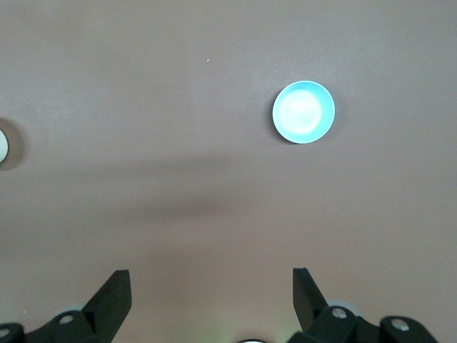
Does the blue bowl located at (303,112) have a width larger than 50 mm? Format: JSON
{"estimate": true}
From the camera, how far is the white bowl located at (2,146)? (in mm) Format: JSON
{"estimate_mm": 614}
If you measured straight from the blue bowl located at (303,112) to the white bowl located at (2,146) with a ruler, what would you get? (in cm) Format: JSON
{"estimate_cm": 66.6}
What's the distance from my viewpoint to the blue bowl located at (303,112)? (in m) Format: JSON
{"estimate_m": 0.570}
